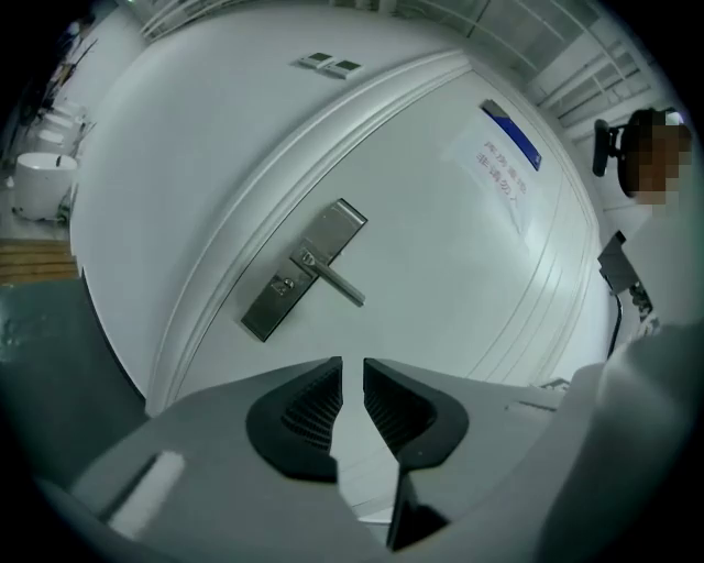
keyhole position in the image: (282, 287)
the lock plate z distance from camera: 261 mm
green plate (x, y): green plate not visible
